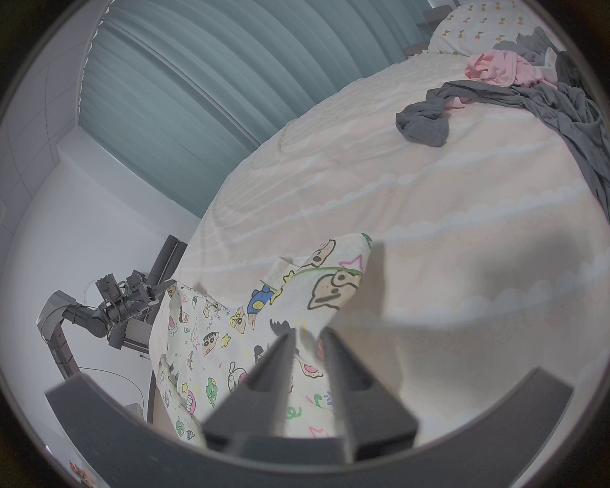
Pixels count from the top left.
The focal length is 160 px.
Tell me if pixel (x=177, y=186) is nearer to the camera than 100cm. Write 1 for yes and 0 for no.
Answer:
0
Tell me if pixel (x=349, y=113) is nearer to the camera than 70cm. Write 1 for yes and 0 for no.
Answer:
1
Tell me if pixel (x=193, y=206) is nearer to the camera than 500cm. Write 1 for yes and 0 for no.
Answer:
1
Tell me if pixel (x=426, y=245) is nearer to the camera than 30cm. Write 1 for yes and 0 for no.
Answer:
1
